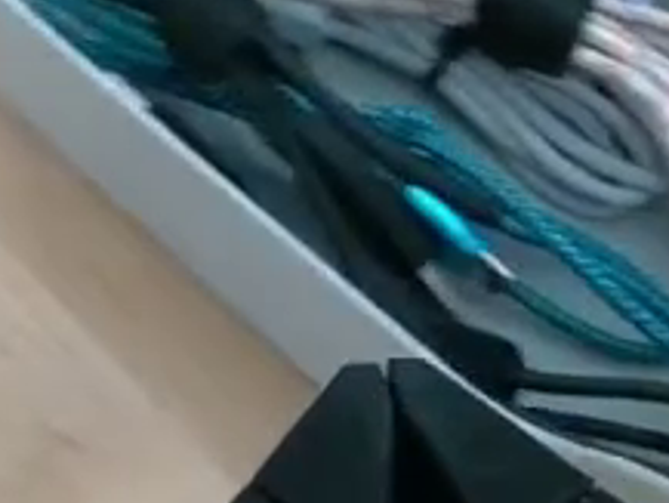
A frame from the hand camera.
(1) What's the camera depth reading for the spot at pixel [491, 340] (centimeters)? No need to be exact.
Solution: 17 cm
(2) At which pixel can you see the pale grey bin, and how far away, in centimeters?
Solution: [155, 177], 17 cm
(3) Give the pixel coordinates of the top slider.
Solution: The camera can't see the top slider from here.
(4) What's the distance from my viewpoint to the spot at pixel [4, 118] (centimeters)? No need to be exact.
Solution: 21 cm
